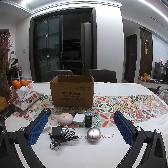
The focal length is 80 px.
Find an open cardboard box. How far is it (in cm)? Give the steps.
Position in the image: (71, 95)
Opposite edges: (50, 90), (93, 91)
Apparent span = √((93 - 50)² + (91 - 90)²) = 43 px
Actual span ≈ 23.2 cm
Depth = focal length · actual span / apparent span = 80 · 23.2 / 43 = 43.2 cm
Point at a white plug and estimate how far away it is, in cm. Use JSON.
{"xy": [78, 119], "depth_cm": 32.8}
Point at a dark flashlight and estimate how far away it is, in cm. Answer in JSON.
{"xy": [88, 119], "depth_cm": 29.7}
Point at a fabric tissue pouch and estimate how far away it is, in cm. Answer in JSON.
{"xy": [27, 98], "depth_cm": 42.2}
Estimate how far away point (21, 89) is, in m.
0.410
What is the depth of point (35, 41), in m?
1.443
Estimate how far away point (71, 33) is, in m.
2.860
